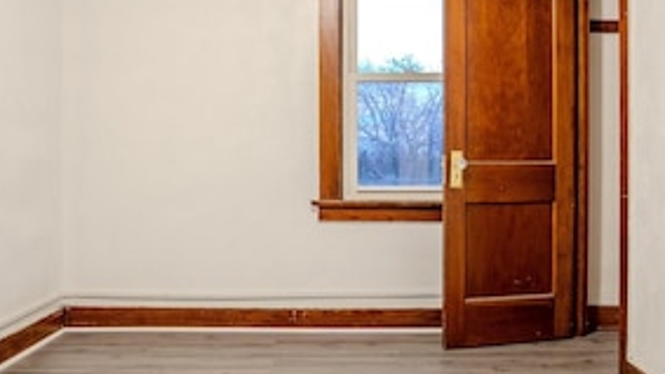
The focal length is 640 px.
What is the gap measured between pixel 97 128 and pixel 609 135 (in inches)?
121

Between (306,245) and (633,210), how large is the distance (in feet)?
5.97

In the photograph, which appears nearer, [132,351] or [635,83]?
[635,83]

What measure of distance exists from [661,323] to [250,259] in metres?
2.22

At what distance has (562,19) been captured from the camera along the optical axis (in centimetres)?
342

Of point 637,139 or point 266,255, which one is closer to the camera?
point 637,139

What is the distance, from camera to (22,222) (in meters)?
3.45

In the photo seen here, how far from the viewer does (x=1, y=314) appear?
3.24m

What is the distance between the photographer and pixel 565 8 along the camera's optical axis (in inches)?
135

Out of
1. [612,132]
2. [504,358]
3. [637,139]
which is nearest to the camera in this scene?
[637,139]

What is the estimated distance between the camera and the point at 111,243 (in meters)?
3.87

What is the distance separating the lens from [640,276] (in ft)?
8.93

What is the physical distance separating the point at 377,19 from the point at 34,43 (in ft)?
6.41

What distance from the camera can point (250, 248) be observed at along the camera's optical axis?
151 inches

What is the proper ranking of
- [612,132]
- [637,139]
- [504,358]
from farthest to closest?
[612,132] → [504,358] → [637,139]

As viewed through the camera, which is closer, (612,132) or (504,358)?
(504,358)

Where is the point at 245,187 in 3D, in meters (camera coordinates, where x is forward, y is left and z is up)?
(3.84, 0.52, 0.00)

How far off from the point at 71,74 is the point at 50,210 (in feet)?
2.68

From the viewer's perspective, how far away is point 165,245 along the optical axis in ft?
12.7

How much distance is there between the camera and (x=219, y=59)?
3.81m

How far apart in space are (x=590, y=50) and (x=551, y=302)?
4.96 feet

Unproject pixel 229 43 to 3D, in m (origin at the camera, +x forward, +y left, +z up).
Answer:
(3.80, 0.61, 0.85)

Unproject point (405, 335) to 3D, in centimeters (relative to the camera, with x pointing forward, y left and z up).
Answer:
(370, -42, -84)
